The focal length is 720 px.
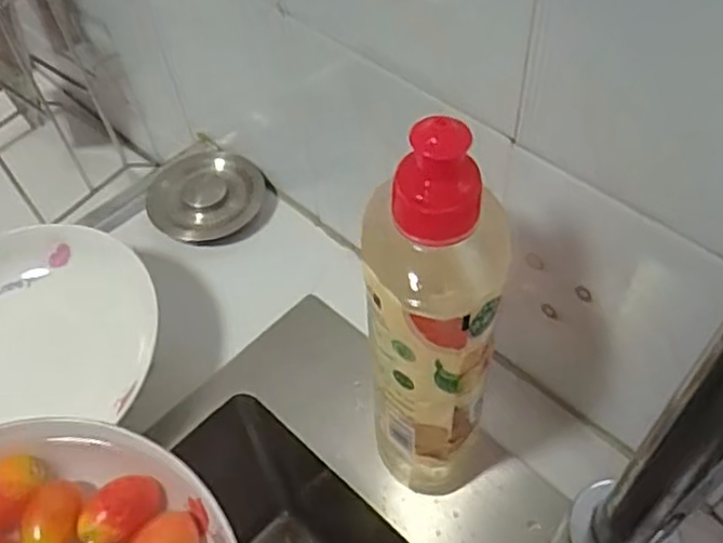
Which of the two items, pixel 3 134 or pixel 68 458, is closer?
pixel 68 458

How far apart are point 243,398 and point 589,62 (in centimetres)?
26.9

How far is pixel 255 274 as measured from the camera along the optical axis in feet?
1.68

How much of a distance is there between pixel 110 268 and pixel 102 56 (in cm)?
32.9

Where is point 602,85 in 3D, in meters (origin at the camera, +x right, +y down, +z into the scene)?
(0.106, -0.082, 0.316)

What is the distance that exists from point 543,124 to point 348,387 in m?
0.20

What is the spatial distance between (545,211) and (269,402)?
7.99 inches

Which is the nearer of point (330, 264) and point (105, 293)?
point (105, 293)

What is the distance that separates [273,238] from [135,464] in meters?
0.24

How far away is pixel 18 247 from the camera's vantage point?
0.46m

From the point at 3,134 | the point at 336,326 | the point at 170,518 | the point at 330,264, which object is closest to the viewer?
the point at 170,518

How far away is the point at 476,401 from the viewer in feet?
1.06

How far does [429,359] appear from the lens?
27.3 cm

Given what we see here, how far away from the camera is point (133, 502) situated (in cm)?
28.7

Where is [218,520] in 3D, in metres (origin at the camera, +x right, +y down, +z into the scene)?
(-0.056, 0.098, 0.283)

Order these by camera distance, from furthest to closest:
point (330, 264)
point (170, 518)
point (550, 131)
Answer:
point (330, 264) → point (550, 131) → point (170, 518)

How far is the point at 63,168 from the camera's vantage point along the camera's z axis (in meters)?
0.75

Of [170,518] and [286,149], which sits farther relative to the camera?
[286,149]

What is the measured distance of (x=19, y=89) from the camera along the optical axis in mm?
616

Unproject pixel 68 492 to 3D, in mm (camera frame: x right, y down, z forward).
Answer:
(-119, 90, 292)

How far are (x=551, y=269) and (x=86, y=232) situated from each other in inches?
11.49

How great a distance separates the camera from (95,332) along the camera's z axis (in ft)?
1.52

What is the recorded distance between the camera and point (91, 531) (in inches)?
11.00
